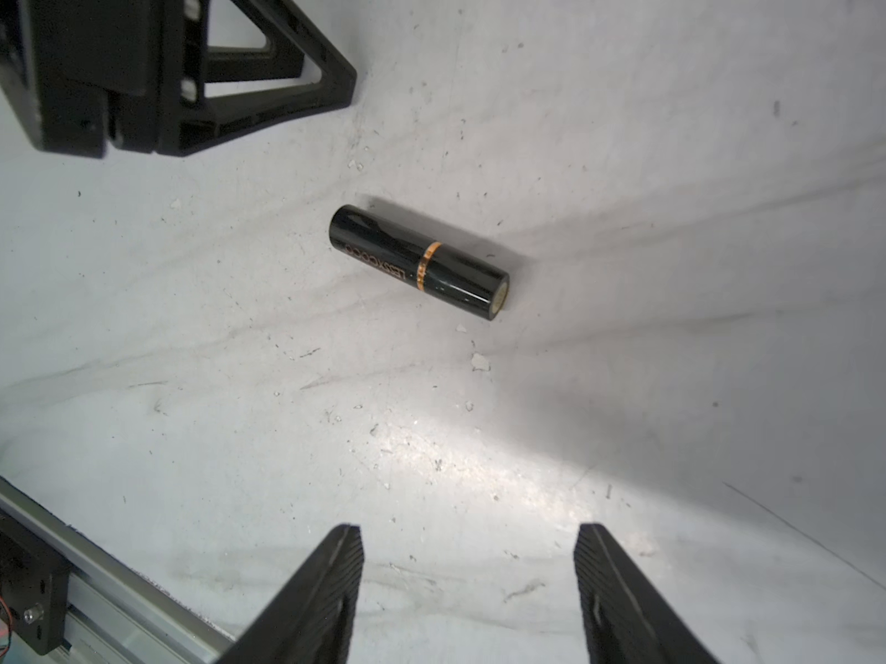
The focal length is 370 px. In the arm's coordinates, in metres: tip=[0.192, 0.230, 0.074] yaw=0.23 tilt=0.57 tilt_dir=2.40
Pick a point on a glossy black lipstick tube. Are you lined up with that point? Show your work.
Glossy black lipstick tube: pixel (462, 280)
Going straight down, the gripper lands at: (520, 463)
Error right in the picture ≈ -0.018 m
Error up in the picture ≈ 0.069 m
Picture right, in the arm's axes = (cos(yaw), sin(yaw)) = (cos(0.23), sin(0.23)) = (0.974, 0.228)
Picture up, in the arm's axes = (-sin(yaw), cos(yaw)) = (-0.228, 0.974)
Move = error right × picture right + error up × picture up = -0.018 × (0.974, 0.228) + 0.069 × (-0.228, 0.974) = (-0.033, 0.063) m
New position = tip + move = (0.192, 0.230) + (-0.033, 0.063) = (0.159, 0.293) m
Distance to move = √((-0.033)² + 0.063²) = 0.071 m
Lined up (within 0.02 m)? 0.071 ≥ 0.02, so no
